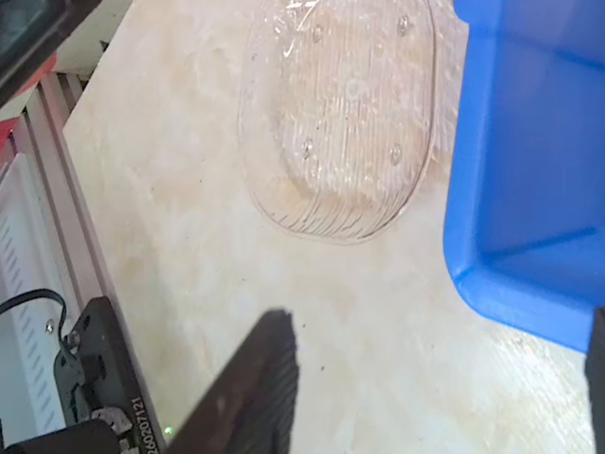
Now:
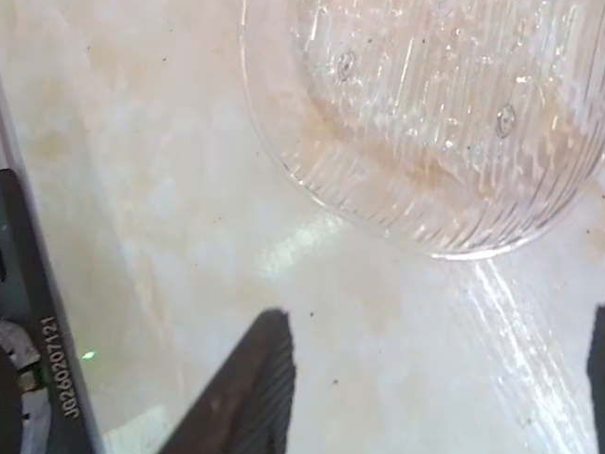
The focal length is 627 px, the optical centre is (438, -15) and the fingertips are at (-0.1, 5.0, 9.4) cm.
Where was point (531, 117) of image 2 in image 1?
[409, 147]
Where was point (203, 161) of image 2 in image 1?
[230, 243]
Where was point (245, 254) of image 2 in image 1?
[261, 299]
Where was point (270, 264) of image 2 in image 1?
[277, 299]
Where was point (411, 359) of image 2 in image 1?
[364, 332]
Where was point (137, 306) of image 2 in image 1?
[195, 366]
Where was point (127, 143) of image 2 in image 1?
[181, 248]
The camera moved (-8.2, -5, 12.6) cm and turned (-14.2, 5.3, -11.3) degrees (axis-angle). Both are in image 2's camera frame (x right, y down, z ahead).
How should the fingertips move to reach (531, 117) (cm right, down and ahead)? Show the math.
Match in image 1: (409, 147)
Lens distortion: small
Without the rotation = (409, 147) rotated by (14.2, -5.3, 11.3) degrees = (337, -24)
Disparity in x = 337 - 531 = -194 px
Pixels from centre = 337 - 438 = -101 px
Depth = (focal length * move right - pixels from centre * move ahead) / disparity = (627 * (-8.2) - (-101) * 12.6) / (-194) = (-5141.4 - (-1272.6)) / (-194) = -3868.8 / (-194) = 19.9 cm
Right of the camera: about 3.0 cm
Down from the camera: about 3.9 cm
From the fingertips = (right, down, depth) - fingertips = (3.0, 3.9, 19.9) - (-0.1, 5.0, 9.4) = (3.1, -1.1, 10.5) cm
Between the fingers? no
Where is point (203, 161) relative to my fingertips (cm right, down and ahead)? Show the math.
Match in image 1: (230, 243)
Lens distortion: small, but non-square pixels can throw off triangulation
Depth: about 26.6 cm
Right of the camera: about -10.0 cm
Down from the camera: about 7.0 cm
From the fingertips = (right, down, depth) - fingertips = (-10.0, 7.0, 26.6) - (-0.1, 5.0, 9.4) = (-9.9, 2.0, 17.2) cm
Between the fingers? no
